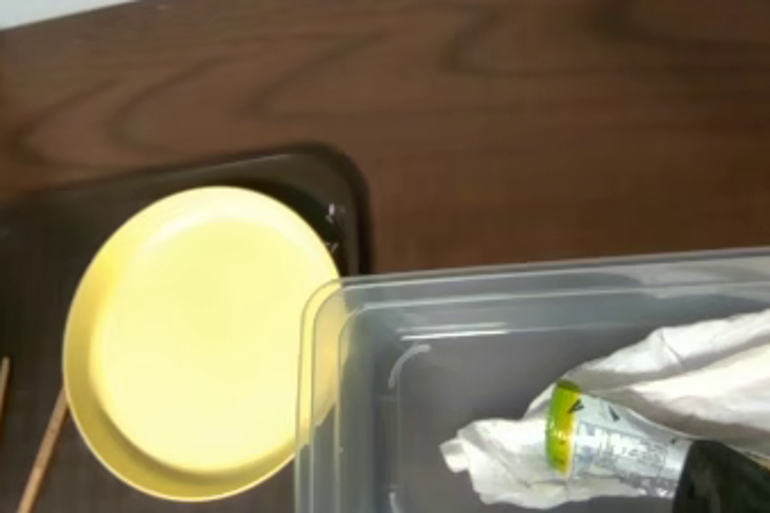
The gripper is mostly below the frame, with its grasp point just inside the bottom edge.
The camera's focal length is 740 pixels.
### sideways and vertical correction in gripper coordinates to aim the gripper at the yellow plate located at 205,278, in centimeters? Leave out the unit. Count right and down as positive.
(-6.3, 14.7)

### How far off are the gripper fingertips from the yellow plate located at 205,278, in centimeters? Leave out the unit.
37.5

